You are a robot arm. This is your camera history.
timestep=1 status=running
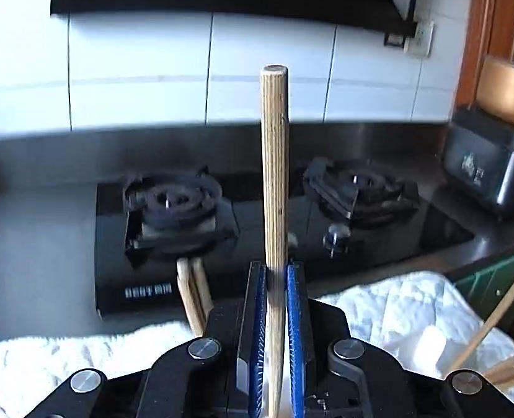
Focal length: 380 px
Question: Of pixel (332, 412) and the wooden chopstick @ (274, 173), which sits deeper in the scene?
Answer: the wooden chopstick @ (274, 173)

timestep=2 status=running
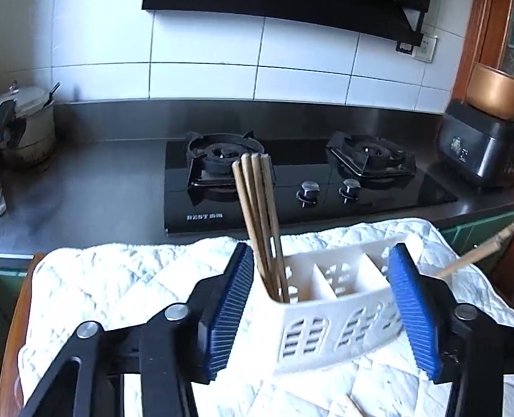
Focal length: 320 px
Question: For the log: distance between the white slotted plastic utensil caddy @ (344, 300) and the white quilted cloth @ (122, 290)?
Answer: 31.3 centimeters

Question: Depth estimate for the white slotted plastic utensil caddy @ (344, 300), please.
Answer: 26.3 centimeters

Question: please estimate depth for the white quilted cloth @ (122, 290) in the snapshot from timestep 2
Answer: 41.9 centimeters

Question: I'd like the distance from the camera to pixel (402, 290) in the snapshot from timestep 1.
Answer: 54.8 centimeters

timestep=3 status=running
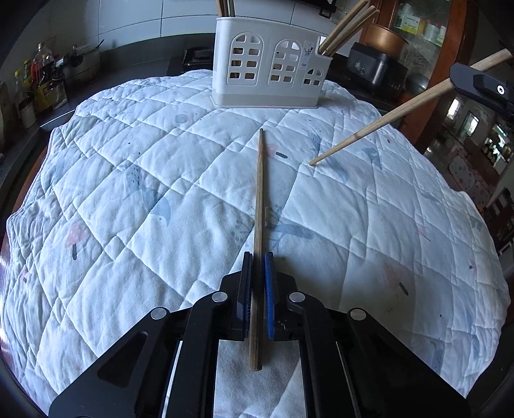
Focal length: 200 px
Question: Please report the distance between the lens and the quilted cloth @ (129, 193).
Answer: 14.8 centimeters

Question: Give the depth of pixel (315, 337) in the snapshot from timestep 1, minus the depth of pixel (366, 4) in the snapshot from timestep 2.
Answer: -69.5 centimeters

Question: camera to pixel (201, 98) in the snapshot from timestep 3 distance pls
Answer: 28.7 centimeters

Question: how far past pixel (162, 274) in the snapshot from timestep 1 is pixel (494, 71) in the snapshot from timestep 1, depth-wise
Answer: 17.9 centimeters

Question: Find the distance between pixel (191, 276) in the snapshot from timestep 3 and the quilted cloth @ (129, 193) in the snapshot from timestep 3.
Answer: 9.6 centimeters

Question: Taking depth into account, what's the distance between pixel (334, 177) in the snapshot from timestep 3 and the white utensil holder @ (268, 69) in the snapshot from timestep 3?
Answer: 18.6 centimeters

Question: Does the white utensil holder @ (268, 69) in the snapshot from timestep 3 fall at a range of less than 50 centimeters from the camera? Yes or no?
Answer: yes

